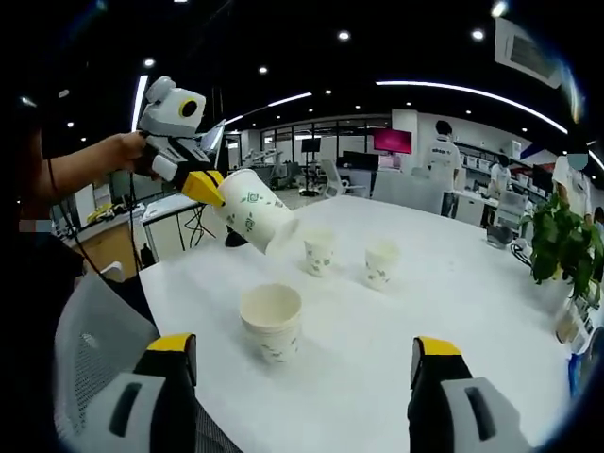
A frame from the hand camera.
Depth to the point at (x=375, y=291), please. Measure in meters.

Close to 0.389 meters.

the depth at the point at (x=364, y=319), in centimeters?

Close to 31.9 centimeters.

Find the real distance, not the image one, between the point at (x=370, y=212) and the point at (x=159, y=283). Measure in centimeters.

Somewhere around 89.9 centimeters.

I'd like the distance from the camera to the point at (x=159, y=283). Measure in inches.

Close to 15.8 inches.

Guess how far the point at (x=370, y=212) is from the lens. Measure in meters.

Estimated at 0.920 meters.

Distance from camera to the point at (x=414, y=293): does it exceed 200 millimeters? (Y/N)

Y

